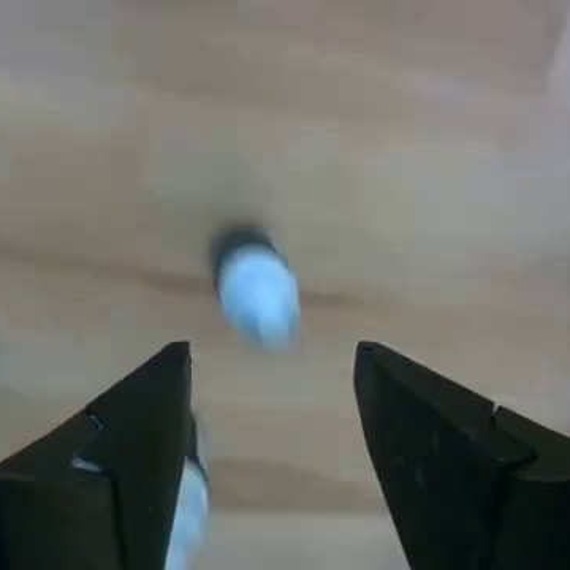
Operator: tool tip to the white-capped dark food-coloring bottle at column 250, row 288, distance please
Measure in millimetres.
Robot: It's 20 mm.
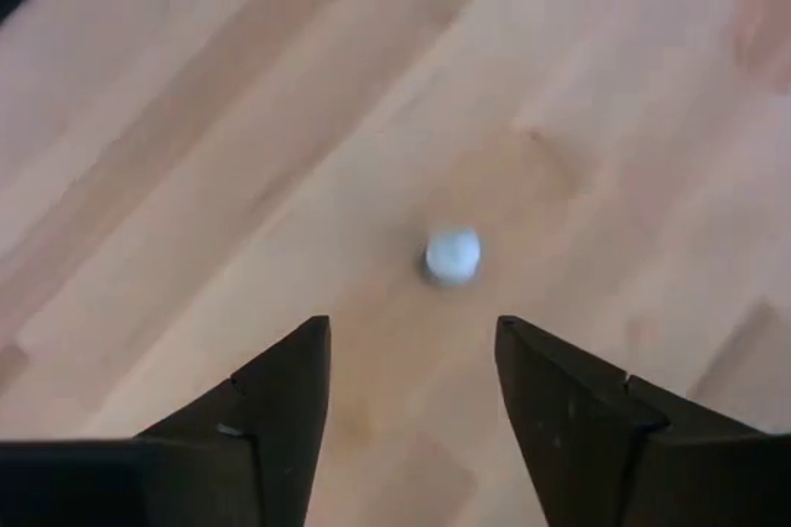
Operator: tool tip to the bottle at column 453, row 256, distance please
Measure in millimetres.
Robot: It's 55 mm.
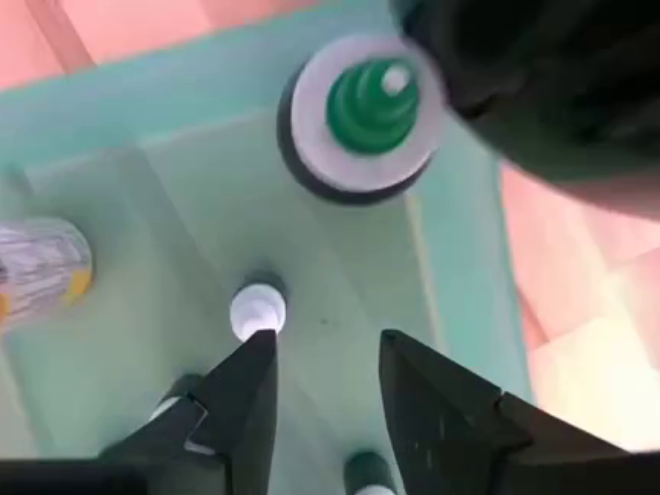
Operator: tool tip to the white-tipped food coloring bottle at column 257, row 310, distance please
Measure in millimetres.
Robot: It's 35 mm.
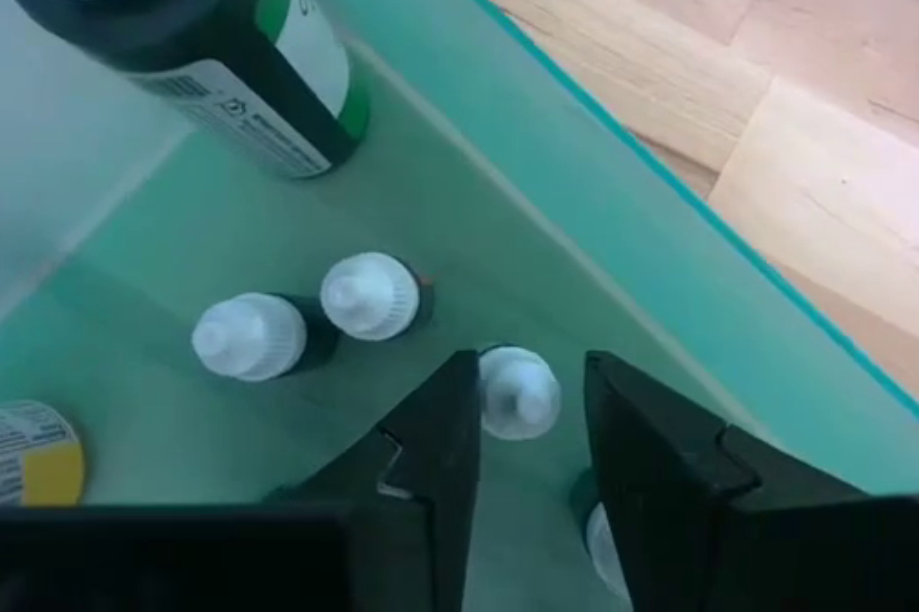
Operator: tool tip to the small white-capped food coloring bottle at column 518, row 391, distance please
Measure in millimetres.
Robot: It's 16 mm.
